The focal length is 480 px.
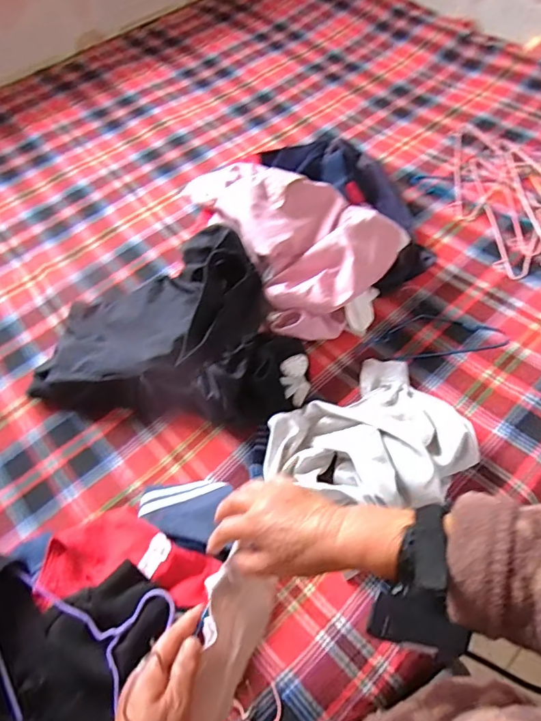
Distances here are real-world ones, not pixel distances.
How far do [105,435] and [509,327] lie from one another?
76.7cm

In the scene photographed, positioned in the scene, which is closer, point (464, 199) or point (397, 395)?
point (397, 395)

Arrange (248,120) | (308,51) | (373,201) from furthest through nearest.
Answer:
1. (308,51)
2. (248,120)
3. (373,201)

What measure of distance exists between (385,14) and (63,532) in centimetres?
172.6

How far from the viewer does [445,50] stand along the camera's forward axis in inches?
56.06

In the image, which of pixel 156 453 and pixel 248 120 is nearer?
pixel 156 453

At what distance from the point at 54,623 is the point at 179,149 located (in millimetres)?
1101

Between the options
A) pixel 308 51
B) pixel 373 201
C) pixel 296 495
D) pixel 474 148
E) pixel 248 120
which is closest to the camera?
pixel 296 495

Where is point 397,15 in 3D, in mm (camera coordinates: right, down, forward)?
(403, -1098, 1528)

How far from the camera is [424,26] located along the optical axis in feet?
4.878

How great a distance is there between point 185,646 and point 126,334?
1.867 ft

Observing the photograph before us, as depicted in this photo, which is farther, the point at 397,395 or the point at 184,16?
the point at 184,16

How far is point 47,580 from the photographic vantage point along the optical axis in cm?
69.0

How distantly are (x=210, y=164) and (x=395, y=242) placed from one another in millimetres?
597

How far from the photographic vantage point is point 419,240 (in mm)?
1036

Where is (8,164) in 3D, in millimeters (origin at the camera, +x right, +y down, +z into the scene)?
(-678, -507, 1245)

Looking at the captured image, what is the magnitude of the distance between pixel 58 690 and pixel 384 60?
5.477ft

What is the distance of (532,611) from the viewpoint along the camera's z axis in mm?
309

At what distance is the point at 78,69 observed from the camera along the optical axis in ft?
4.885

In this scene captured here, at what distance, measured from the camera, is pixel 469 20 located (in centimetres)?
146.6

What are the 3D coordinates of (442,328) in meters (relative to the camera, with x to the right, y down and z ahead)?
(0.326, -0.060, 0.912)

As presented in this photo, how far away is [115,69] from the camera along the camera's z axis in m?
1.482

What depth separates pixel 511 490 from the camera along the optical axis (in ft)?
2.390
